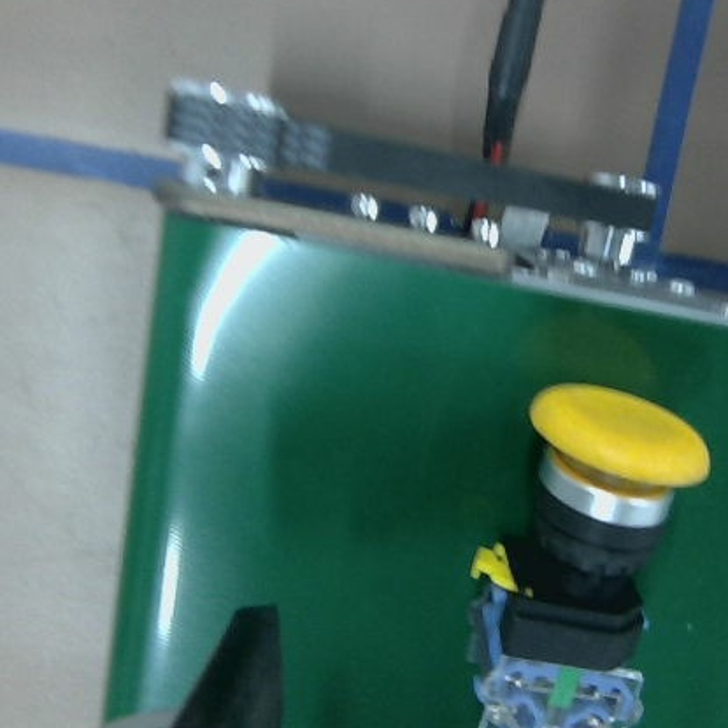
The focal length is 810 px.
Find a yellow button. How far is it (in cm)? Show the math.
Pixel: (614, 432)
Edge pixels: (530, 407), (708, 466)
Span in the image = √((708 − 530)² + (466 − 407)²) = 188 px
Physical span ≈ 4.2 cm
Distance from the camera = focal length × physical span / span in the image = 810 × 4.2 / 188 = 18.1 cm
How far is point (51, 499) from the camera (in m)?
0.260
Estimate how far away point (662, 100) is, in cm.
24.8
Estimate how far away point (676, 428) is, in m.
0.186
